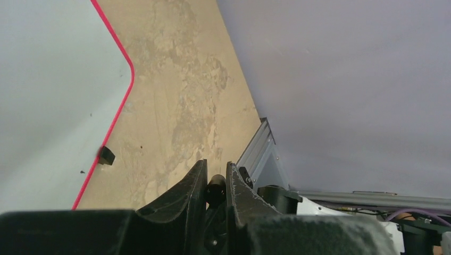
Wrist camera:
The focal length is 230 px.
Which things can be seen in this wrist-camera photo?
A pink-edged white panel, a small black object, a tan surface, a metal rail, a grey panel, cables and a dark gripper
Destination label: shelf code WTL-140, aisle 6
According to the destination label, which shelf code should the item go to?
WTL-140
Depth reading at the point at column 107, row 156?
Approximately 26.9 centimeters.
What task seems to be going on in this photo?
The gripper is held over a tan work surface, but the exact task isn't clear from this view.
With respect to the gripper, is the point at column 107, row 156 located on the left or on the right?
Left, as far as I can tell.
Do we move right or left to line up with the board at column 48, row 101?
It's left for the board at column 48, row 101.
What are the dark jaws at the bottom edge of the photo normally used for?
Gripping and holding objects
